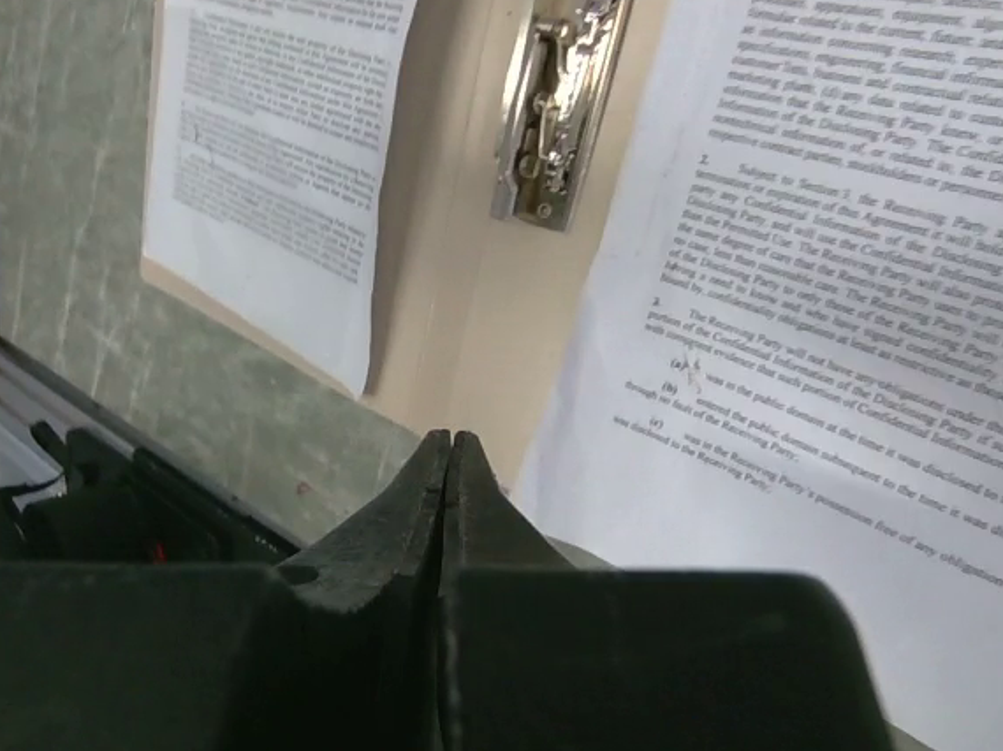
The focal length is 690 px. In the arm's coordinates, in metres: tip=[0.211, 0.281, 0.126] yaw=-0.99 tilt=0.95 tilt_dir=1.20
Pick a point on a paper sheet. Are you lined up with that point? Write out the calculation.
Paper sheet: pixel (280, 37)
Going straight down, the gripper lands at: (669, 379)
Gap right in the picture ≈ -0.195 m
Gap up in the picture ≈ 0.144 m
Picture right, in the arm's axes = (cos(yaw), sin(yaw)) = (cos(-0.99), sin(-0.99)) = (0.549, -0.836)
Picture up, in the arm's axes = (-sin(yaw), cos(yaw)) = (0.836, 0.549)
Move = gap right × picture right + gap up × picture up = -0.195 × (0.549, -0.836) + 0.144 × (0.836, 0.549) = (0.013, 0.242) m
New position = tip + move = (0.211, 0.281) + (0.013, 0.242) = (0.224, 0.523) m
Length of the move = √(0.013² + 0.242²) = 0.242 m
Lined up (within 0.02 m)? 0.242 ≥ 0.02, so no
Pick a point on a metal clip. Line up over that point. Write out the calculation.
Metal clip: pixel (558, 81)
Going straight down, the gripper lands at: (669, 379)
Gap right in the picture ≈ -0.043 m
Gap up in the picture ≈ 0.101 m
Picture right, in the arm's axes = (cos(yaw), sin(yaw)) = (cos(-0.99), sin(-0.99)) = (0.549, -0.836)
Picture up, in the arm's axes = (-sin(yaw), cos(yaw)) = (0.836, 0.549)
Move = gap right × picture right + gap up × picture up = -0.043 × (0.549, -0.836) + 0.101 × (0.836, 0.549) = (0.061, 0.091) m
New position = tip + move = (0.211, 0.281) + (0.061, 0.091) = (0.272, 0.372) m
Length of the move = √(0.061² + 0.091²) = 0.110 m
Lined up before moving (within 0.02 m)? 0.110 ≥ 0.02, so no
